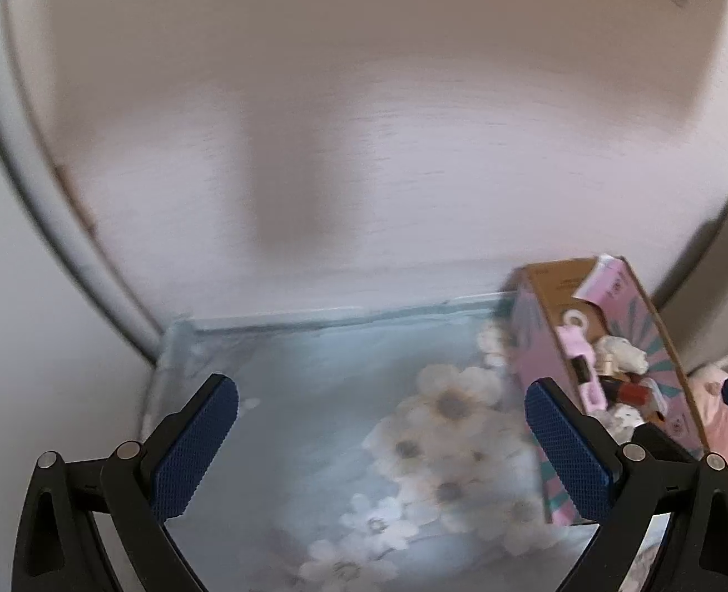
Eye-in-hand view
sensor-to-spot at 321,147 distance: 26.3 centimetres
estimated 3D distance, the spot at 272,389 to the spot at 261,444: 7.8 centimetres
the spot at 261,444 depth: 38.7 centimetres
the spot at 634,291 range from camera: 35.8 centimetres
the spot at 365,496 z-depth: 34.2 centimetres
